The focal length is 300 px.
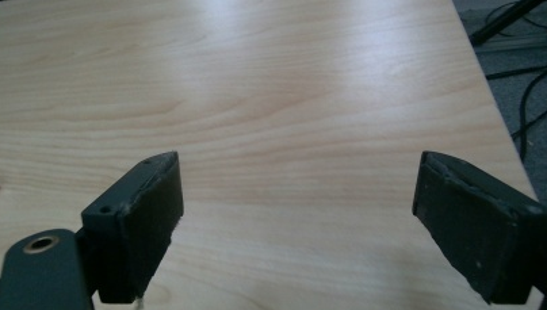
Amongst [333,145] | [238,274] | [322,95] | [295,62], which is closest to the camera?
[238,274]

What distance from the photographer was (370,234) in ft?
0.418

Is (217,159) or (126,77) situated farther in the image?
(126,77)

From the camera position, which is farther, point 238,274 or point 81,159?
point 81,159

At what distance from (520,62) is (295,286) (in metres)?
1.361

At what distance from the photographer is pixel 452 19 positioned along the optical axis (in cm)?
21.4

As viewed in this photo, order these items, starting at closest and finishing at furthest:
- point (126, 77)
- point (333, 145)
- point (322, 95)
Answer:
point (333, 145) → point (322, 95) → point (126, 77)

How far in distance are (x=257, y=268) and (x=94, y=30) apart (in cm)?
38.4

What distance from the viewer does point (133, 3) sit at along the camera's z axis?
400mm

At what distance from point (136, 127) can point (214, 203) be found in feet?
0.331

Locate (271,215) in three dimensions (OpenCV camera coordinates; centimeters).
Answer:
(-0.1, 3.0, 14.4)

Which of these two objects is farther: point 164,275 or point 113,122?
point 113,122

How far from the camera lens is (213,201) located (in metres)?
0.157

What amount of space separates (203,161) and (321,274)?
0.309ft

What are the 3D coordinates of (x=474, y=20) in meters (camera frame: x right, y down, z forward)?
(0.845, -0.564, 1.218)

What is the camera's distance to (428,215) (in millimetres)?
87

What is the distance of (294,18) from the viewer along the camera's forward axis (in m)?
0.269

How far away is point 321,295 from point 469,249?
0.204 ft

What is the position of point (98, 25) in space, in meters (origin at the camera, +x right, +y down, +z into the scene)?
(-0.226, -0.168, 0.376)

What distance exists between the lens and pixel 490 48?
1152 mm

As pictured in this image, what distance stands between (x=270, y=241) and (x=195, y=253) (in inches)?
1.43

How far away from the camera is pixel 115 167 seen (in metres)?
0.191

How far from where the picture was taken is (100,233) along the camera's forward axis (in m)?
0.063
